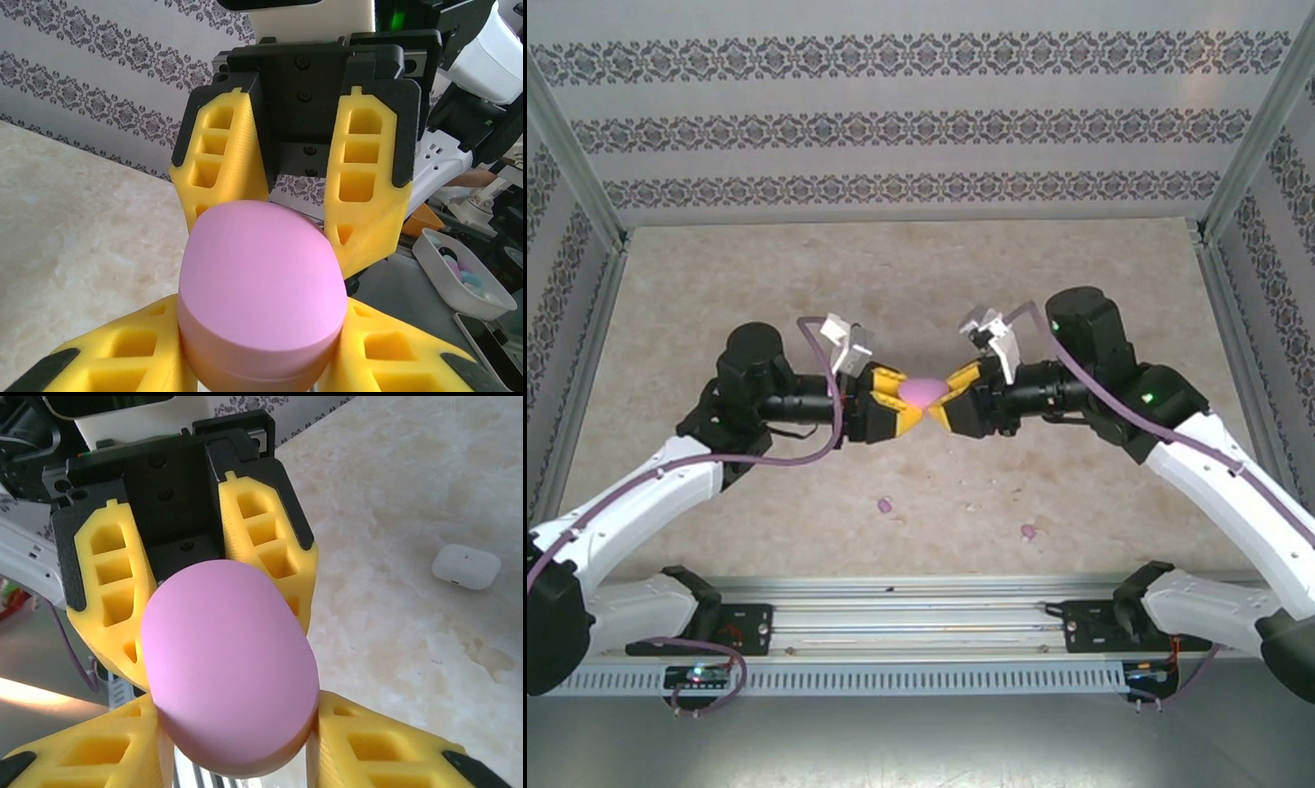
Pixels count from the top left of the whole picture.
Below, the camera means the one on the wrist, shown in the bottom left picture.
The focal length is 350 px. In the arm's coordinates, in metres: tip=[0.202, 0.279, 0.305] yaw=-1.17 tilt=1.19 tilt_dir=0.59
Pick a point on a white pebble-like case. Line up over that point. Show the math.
White pebble-like case: at (465, 566)
Going straight down, the gripper lands at: (240, 713)
Gap right in the image ≈ 0.141 m
Gap up in the image ≈ 0.214 m
Image right, in the arm's axes = (cos(yaw), sin(yaw)) = (cos(-1.17), sin(-1.17)) = (0.390, -0.921)
Image up, in the arm's axes = (-sin(yaw), cos(yaw)) = (0.921, 0.390)
Move = gap right * image right + gap up * image up = 0.141 * (0.390, -0.921) + 0.214 * (0.921, 0.390) = (0.252, -0.046) m
Target = tip + move = (0.202, 0.279) + (0.252, -0.046) = (0.454, 0.233) m
Distance to move = sqrt(0.252^2 + (-0.046)^2) = 0.256 m
Lined up before moving (within 0.02 m)? 0.256 >= 0.02, so no
